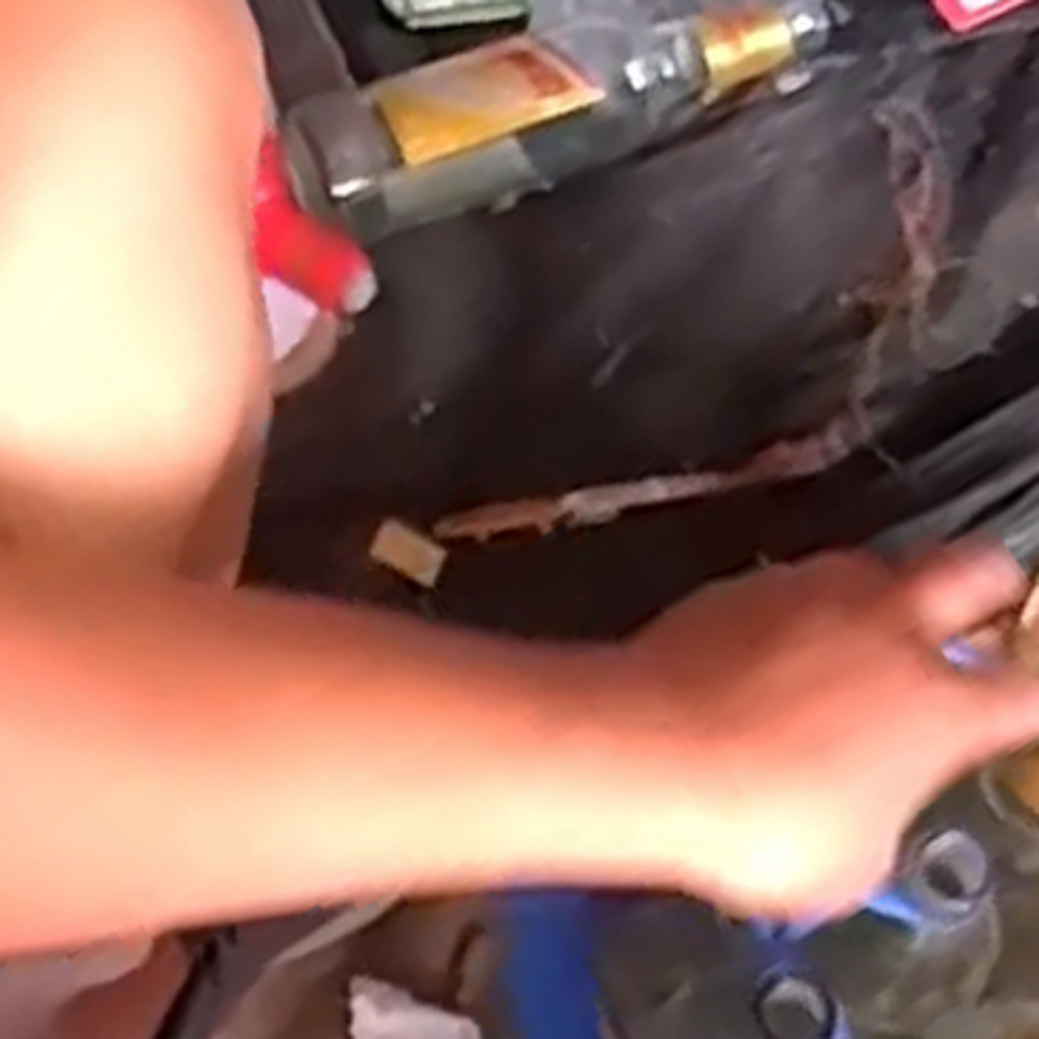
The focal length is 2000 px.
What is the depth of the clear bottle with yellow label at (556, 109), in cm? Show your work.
Opposite edges: (296, 188), (829, 19)
Physical span ≈ 27.0 cm
Span in the image = √((829 - 296)² + (188 - 19)²) = 559 px
Distance = focal length × physical span / span in the image = 2000 × 27.0 / 559 = 96.6 cm
